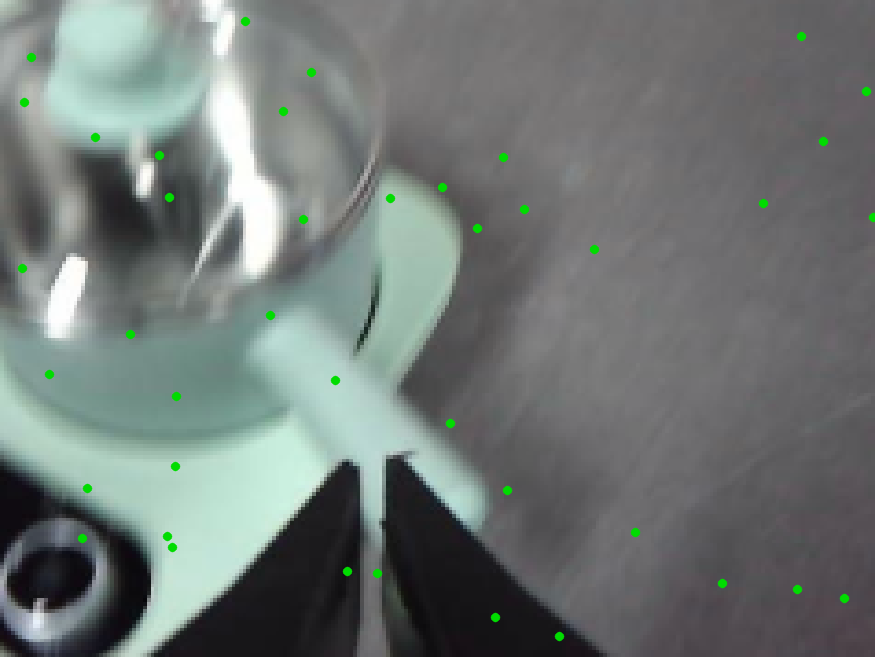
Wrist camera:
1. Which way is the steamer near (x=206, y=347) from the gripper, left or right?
The answer is left.
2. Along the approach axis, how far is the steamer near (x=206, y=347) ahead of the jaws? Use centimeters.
12.4 cm from the fingertips.
